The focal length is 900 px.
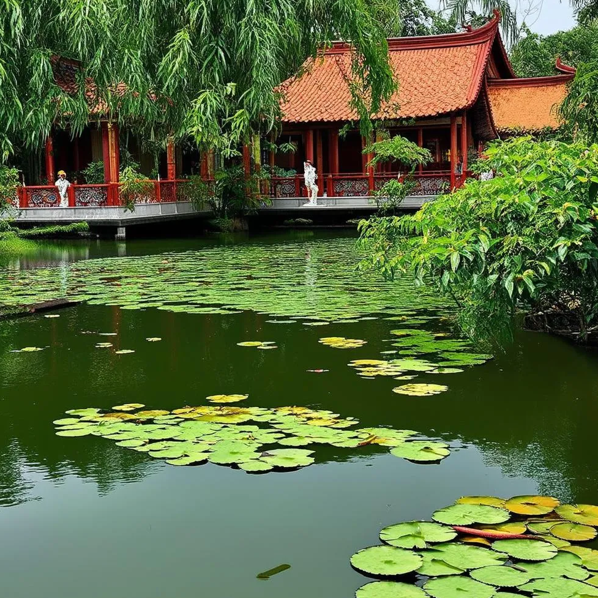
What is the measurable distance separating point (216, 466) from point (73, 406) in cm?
130

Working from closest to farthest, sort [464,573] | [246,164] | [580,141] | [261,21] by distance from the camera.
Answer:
[464,573]
[580,141]
[261,21]
[246,164]

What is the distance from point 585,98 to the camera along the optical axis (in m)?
8.25

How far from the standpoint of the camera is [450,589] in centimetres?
256

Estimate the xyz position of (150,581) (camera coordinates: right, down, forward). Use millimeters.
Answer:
(-450, 853, 2719)

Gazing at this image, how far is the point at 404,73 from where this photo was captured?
22232mm

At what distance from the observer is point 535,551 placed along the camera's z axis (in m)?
2.79

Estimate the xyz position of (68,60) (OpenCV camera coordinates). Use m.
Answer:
(-2.45, -2.54, 9.61)

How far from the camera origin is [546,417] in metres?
4.40

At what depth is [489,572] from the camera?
8.71 feet

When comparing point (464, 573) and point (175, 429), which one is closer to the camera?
point (464, 573)

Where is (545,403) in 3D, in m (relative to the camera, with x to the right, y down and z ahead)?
(1.28, 0.54, 4.66)

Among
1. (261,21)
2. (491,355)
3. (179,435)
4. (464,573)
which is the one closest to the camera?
(464,573)

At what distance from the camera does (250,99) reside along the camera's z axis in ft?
27.9

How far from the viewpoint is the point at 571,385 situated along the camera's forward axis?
5003mm

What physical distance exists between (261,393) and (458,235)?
4.63ft

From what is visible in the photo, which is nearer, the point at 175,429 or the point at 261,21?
the point at 175,429

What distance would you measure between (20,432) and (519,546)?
2444 mm

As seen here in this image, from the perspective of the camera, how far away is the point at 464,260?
199 inches

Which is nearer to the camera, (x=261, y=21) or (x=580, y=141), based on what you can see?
(x=580, y=141)

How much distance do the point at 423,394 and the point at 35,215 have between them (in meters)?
14.7

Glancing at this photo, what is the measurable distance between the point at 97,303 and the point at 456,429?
481 centimetres

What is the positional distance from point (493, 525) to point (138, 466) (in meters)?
1.49
